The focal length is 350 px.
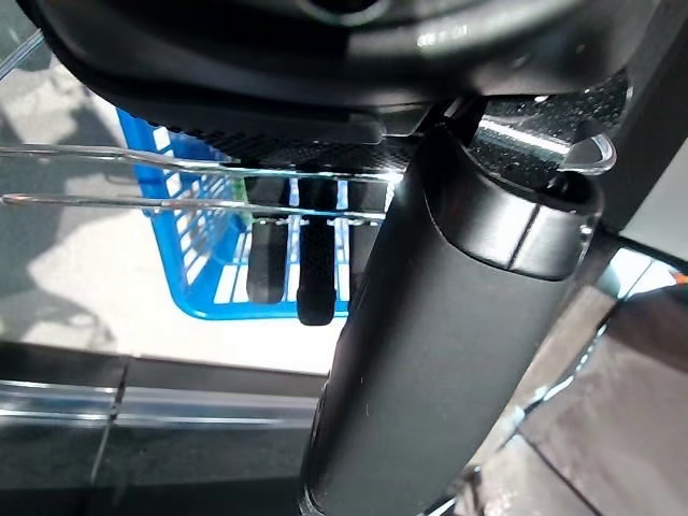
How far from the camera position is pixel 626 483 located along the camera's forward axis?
74.9 centimetres

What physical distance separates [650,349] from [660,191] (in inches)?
14.73

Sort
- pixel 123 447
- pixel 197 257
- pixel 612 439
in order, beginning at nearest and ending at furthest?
pixel 197 257 < pixel 123 447 < pixel 612 439

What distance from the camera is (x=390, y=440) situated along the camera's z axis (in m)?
0.078

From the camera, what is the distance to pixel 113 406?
50.3cm

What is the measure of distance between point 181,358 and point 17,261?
0.884ft

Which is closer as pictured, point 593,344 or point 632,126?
point 632,126

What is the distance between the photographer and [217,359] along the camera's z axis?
638mm

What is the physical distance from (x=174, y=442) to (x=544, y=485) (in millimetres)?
887

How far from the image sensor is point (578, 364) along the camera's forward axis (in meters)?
0.908

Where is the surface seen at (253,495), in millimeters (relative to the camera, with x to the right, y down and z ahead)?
(-195, 471, 683)

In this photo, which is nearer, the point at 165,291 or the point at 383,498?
the point at 383,498

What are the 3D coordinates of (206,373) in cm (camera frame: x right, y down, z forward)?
(-26.4, 21.5, 63.2)

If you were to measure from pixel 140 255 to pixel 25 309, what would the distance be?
0.539 ft

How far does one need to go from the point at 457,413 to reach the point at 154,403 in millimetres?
600

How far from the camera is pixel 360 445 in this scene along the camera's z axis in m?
0.080

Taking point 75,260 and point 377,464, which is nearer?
point 377,464

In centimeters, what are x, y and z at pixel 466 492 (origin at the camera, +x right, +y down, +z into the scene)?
(33.7, 71.1, 104.1)

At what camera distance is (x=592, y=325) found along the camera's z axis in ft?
2.769

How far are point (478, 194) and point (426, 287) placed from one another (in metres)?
0.019

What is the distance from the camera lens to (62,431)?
0.474m

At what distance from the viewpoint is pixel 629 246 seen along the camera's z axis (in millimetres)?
698

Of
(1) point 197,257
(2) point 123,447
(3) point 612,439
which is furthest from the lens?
(3) point 612,439
